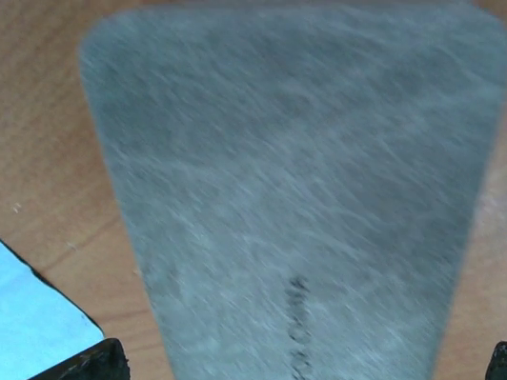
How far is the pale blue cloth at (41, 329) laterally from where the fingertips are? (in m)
Left by 0.105 meters
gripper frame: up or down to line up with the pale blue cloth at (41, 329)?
Down
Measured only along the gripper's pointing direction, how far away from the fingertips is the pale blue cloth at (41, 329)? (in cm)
3.9 centimeters
